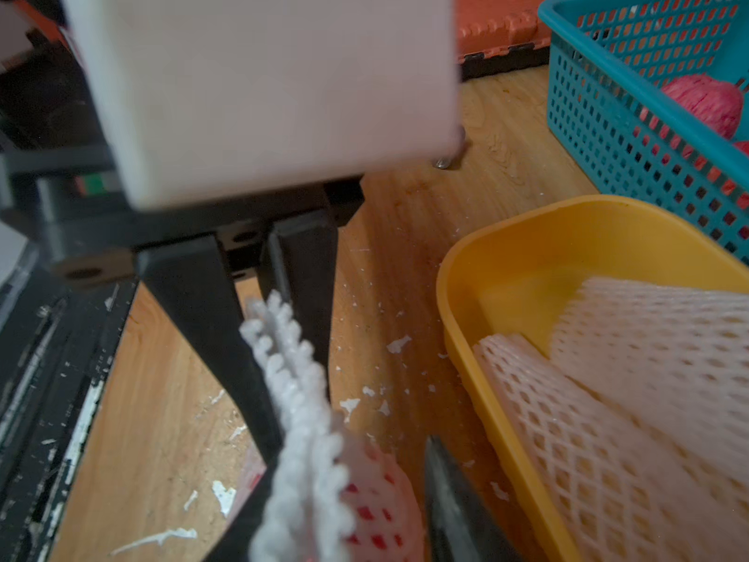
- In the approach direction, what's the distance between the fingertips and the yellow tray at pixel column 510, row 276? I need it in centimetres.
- around 15.7 centimetres
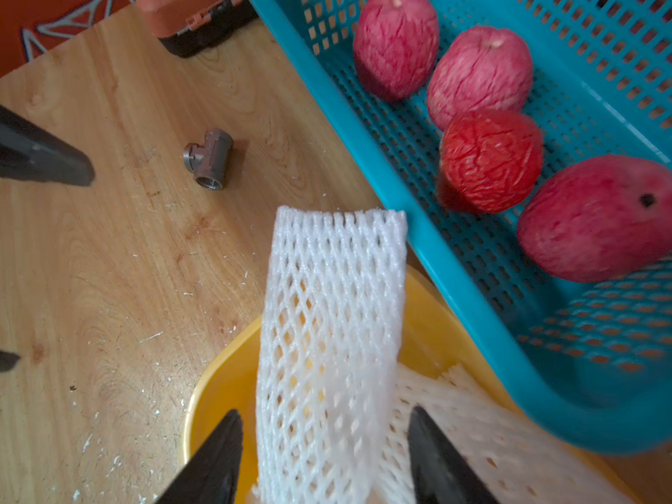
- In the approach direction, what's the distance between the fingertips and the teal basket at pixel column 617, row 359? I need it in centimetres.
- around 4.0 centimetres
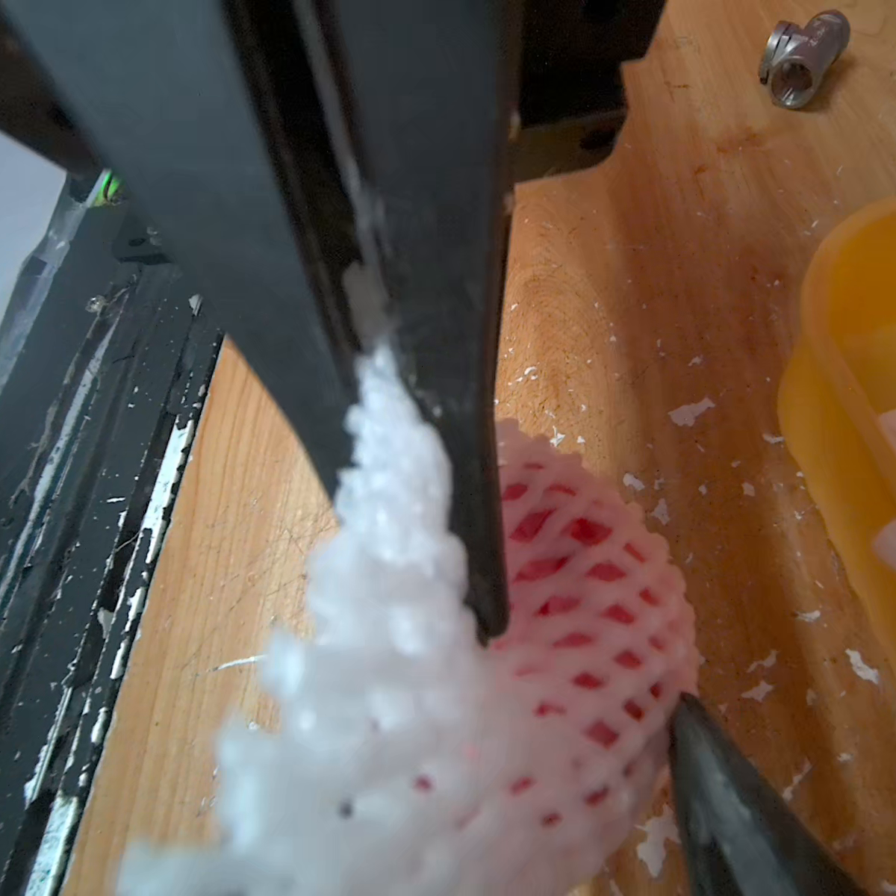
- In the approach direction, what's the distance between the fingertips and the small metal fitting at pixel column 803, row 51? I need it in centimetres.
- around 34.0 centimetres
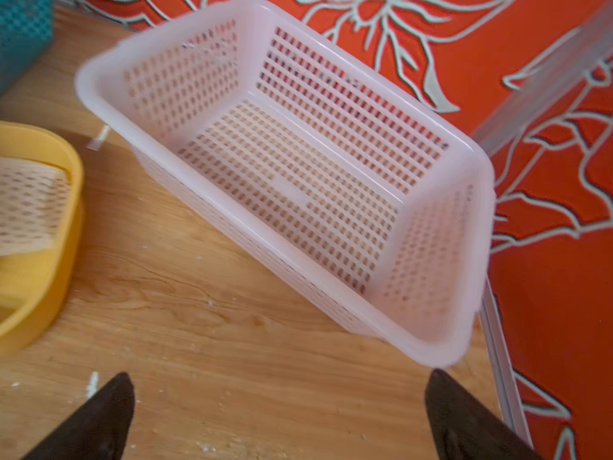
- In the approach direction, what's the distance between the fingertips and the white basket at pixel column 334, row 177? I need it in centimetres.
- around 31.8 centimetres
